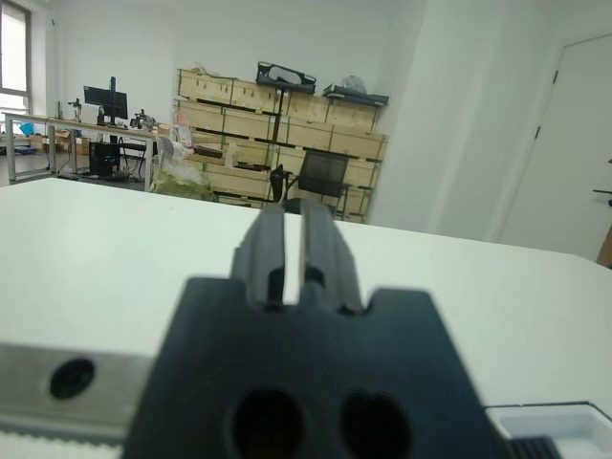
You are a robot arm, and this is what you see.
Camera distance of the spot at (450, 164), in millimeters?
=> Depth: 2524 mm.
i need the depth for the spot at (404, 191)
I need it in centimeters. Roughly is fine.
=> 263 cm, roughly.
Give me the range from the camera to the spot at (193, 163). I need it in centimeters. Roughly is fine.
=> 270 cm or so.
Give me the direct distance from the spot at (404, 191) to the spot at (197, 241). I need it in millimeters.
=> approx 2541 mm
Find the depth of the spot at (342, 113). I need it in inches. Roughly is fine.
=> Roughly 115 in.
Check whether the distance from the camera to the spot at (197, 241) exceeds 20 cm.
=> yes
